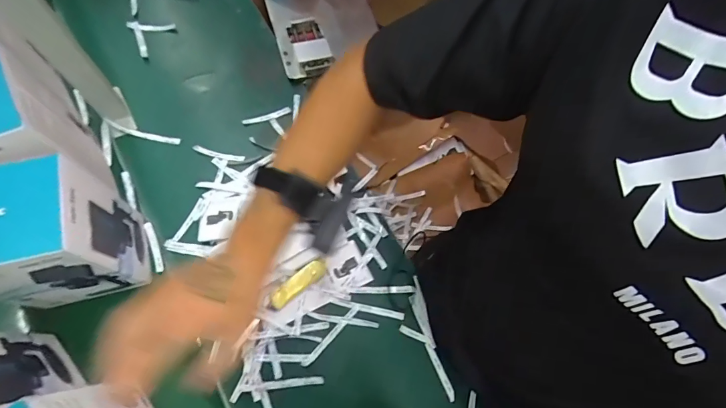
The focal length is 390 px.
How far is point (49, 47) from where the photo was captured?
0.503 metres

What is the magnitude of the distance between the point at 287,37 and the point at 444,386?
2.361 feet

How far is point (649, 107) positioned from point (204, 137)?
0.661 meters

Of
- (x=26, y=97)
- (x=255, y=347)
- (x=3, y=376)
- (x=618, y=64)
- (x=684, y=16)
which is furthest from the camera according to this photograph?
(x=255, y=347)

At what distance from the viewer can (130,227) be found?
0.588 meters

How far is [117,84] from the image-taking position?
722 mm

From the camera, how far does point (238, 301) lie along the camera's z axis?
12.86 inches

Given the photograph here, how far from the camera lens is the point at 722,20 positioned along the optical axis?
0.189 metres

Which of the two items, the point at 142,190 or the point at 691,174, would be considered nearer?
the point at 691,174

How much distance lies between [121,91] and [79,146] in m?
0.176

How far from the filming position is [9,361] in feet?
1.505

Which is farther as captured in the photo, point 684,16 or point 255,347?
point 255,347

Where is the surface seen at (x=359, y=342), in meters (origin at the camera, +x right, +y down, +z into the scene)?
(-0.006, 0.220, 0.623)

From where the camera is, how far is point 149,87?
0.714 meters

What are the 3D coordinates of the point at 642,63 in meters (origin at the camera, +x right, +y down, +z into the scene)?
(0.152, -0.076, 0.212)

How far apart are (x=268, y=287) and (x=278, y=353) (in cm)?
10.0

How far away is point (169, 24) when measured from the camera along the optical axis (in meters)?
0.787

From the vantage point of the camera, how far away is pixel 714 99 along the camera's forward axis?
0.190m

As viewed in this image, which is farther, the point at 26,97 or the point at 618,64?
the point at 26,97

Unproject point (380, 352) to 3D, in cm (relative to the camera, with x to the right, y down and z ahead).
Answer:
(2.7, 23.7, 62.3)

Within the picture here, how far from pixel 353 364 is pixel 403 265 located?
0.176 metres

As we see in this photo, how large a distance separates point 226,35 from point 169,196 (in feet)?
1.204

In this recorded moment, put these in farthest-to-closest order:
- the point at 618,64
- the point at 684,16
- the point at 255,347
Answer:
the point at 255,347, the point at 618,64, the point at 684,16
